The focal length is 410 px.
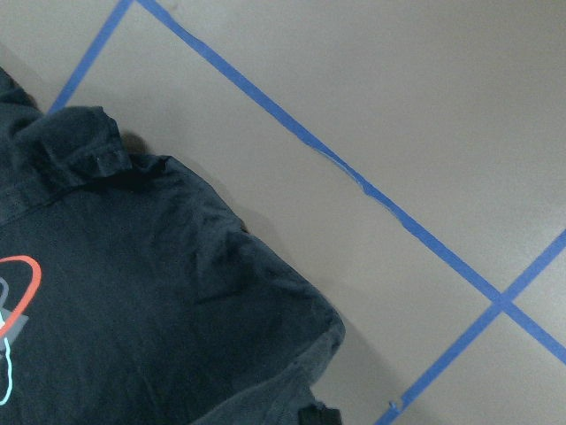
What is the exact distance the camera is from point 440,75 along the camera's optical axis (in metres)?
0.320

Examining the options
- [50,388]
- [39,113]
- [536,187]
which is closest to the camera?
[536,187]

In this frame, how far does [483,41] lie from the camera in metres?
0.313

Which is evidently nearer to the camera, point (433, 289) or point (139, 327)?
point (433, 289)

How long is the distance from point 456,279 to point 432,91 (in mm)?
153

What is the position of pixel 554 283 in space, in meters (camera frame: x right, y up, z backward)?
(0.217, -0.058, -0.327)

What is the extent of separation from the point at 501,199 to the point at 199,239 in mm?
249

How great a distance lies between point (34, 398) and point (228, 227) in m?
0.256

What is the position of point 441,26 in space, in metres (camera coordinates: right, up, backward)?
(0.122, 0.143, -0.316)

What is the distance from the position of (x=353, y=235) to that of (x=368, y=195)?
0.036 m

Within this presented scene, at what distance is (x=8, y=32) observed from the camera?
36.1 centimetres

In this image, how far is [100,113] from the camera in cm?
32.6

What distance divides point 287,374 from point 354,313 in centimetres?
17.4

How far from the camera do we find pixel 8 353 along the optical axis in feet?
1.269

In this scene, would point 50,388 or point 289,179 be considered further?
point 50,388

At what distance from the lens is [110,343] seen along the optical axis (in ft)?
1.208

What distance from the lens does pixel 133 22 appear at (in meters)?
0.346

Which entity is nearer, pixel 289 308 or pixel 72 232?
pixel 289 308

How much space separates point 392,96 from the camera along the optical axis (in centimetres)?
32.6

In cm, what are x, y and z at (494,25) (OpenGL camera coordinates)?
(16.1, 14.2, -31.1)

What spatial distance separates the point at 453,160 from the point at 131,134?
27.2 cm

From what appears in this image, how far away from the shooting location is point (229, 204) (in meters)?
0.353

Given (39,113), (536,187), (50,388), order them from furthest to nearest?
(50,388) > (39,113) > (536,187)
